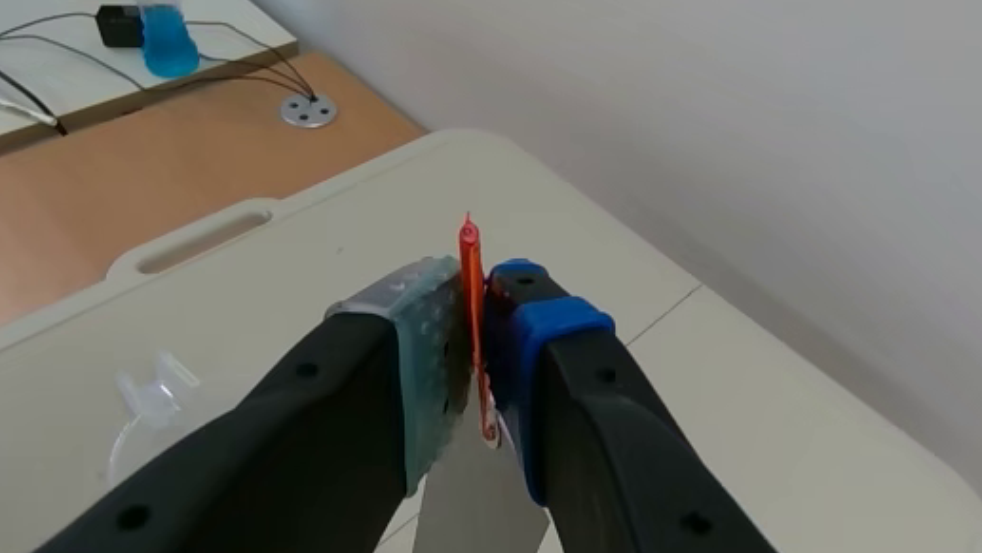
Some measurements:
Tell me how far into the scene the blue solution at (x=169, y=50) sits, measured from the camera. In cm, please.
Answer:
Roughly 98.3 cm.
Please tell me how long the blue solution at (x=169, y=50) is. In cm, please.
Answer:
Approximately 9.2 cm.
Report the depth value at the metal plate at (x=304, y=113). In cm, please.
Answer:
99.8 cm.
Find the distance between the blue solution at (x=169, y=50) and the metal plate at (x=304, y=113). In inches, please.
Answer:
Approximately 7.7 in.
